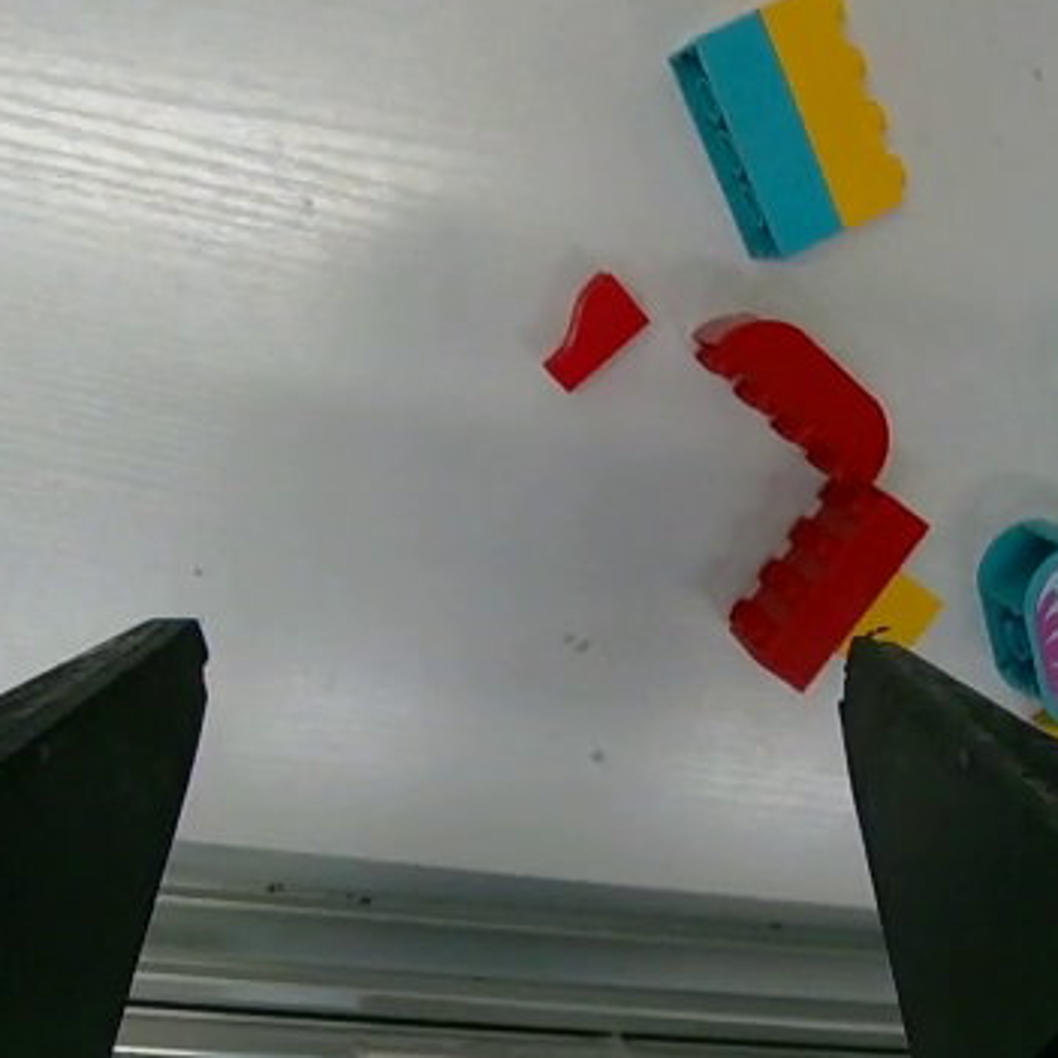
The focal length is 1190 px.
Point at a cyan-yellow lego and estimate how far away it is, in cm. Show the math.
Location: (788, 122)
Opposite edges: (749, 13), (838, 230)
Size in the image = √((838 - 749)² + (230 - 13)²) = 235 px
Actual size ≈ 6.2 cm
Depth = focal length · actual size / size in the image = 1190 · 6.2 / 235 = 31.4 cm
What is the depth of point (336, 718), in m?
0.372
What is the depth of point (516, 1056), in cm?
40.7
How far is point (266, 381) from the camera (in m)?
0.346
